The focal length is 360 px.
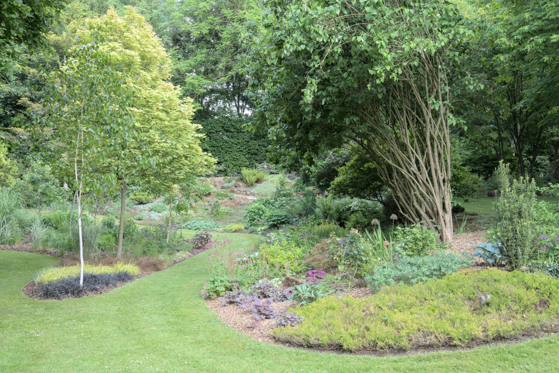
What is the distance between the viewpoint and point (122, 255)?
8461 mm

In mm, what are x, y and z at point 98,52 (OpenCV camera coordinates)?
(-3085, -2273, 6191)

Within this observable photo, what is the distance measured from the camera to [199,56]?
25156mm

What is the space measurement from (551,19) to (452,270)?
256 inches

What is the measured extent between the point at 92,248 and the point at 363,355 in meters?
6.96

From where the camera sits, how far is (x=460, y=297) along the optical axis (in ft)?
13.5

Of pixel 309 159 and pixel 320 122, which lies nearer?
pixel 320 122

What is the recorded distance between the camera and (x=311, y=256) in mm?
7074

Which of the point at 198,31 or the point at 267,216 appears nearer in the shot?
the point at 267,216

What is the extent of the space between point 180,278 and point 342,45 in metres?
5.29

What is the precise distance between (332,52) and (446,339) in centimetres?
422

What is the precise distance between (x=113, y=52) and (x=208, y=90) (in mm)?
20865

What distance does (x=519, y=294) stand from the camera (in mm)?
3975

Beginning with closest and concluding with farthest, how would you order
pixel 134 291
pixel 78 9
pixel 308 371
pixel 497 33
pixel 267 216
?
1. pixel 308 371
2. pixel 134 291
3. pixel 497 33
4. pixel 267 216
5. pixel 78 9

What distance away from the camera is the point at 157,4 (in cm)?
2839

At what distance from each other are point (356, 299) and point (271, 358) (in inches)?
54.5

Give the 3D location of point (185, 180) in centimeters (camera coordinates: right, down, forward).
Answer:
(-234, -16, 898)

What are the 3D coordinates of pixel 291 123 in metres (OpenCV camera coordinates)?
(0.25, -1.32, 7.64)

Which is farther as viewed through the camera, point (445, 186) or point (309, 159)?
point (309, 159)

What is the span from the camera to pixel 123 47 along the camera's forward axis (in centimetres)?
885

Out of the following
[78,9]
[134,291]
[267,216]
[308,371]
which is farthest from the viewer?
[78,9]

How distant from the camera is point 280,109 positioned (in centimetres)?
679

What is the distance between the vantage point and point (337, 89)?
5.98 m
